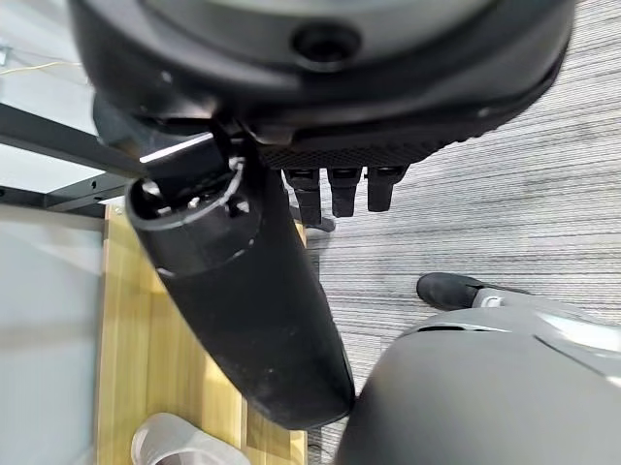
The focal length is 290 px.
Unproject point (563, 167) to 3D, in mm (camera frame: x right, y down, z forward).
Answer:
(437, -128, 503)

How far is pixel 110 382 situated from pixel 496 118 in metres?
0.562

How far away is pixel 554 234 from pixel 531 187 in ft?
0.296

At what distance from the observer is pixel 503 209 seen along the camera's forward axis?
53.2 cm

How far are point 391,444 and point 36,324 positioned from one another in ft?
1.724

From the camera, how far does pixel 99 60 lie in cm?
4.6

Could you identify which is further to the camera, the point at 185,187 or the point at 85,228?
the point at 85,228

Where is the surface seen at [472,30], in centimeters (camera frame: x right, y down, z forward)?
(2.3, -3.0, 4.2)

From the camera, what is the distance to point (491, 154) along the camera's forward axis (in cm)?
55.0

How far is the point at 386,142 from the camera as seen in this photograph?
6.3cm

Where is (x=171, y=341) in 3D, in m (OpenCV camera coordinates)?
(-0.209, 0.152, 0.447)

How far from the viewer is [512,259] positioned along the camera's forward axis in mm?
517

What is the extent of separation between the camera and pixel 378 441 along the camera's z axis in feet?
0.250

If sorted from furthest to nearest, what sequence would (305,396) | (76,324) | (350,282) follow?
(350,282), (76,324), (305,396)

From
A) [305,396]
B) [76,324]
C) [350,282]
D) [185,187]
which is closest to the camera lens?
[185,187]

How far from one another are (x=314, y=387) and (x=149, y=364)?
1.572 ft

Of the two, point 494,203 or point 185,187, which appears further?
point 494,203

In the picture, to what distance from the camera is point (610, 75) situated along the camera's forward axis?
19.12 inches

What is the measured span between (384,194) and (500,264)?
0.507m

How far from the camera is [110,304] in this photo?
455 millimetres

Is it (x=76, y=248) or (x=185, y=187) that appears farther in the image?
(x=76, y=248)

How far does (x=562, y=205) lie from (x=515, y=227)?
76mm

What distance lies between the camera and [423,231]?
1.907 ft
